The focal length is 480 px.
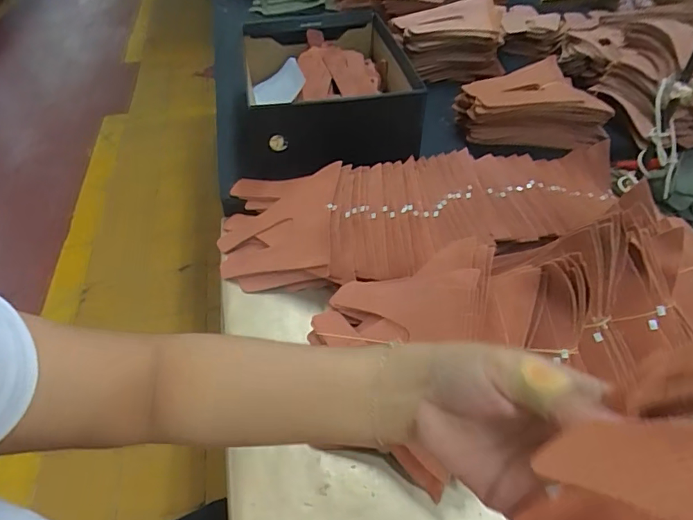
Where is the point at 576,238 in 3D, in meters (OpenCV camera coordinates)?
(0.202, -0.019, 0.420)

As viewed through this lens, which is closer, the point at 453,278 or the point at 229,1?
the point at 453,278

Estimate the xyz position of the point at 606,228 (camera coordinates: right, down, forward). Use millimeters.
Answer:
(226, -27, 417)

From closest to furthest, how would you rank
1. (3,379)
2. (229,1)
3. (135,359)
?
(3,379)
(135,359)
(229,1)

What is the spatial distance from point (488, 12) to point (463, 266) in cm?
70.6

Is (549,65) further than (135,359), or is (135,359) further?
(549,65)

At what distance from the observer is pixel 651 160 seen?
67.4 centimetres

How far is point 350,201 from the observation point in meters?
0.610

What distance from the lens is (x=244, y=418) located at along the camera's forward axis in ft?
1.041

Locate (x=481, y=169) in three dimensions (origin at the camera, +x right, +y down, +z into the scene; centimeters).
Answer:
(20.1, -13.4, 71.3)

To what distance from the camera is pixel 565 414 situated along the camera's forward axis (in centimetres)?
19.1

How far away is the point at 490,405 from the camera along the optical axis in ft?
0.743

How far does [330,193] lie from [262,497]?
1.181 ft

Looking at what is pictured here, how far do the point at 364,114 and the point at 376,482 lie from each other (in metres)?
0.470

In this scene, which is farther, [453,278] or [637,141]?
[637,141]

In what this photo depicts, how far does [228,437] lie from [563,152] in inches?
25.87

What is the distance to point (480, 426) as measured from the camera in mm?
238

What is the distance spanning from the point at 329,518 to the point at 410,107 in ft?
1.698

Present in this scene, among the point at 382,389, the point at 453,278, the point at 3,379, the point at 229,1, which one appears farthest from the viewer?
the point at 229,1

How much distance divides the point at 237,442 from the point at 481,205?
17.19 inches

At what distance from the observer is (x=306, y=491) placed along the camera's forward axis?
1.420 feet

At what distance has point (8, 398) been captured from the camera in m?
0.228

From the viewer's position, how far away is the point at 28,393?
0.237 m
